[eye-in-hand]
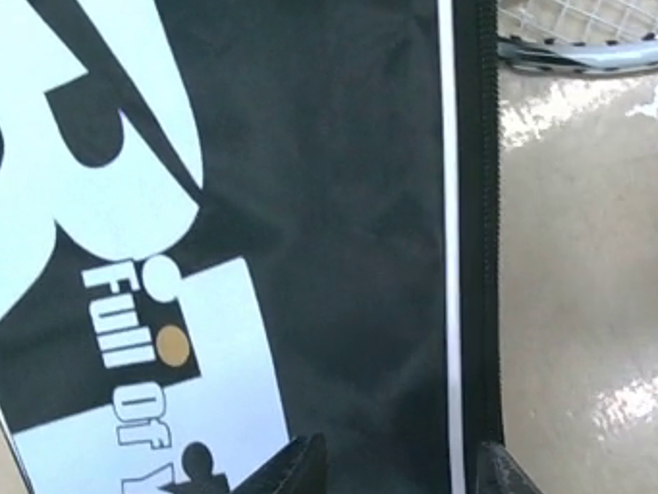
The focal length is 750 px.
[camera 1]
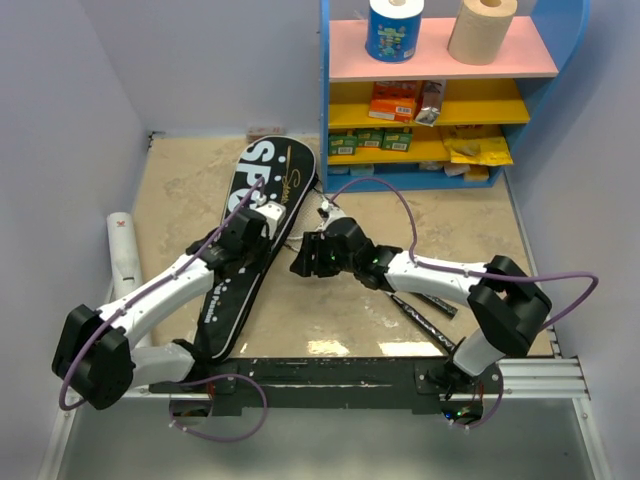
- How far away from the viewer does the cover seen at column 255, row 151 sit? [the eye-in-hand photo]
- 8.0in
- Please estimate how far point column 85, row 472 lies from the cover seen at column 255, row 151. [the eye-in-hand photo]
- 4.3in
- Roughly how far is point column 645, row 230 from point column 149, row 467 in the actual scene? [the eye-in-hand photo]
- 6.3in
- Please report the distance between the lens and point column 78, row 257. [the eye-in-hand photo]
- 8.8in
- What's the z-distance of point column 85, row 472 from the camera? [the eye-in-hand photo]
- 9.0in
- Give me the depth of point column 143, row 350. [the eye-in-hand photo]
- 8.6in
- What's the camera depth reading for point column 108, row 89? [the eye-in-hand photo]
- 8.6in
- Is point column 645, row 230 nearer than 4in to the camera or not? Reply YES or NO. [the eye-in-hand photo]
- NO
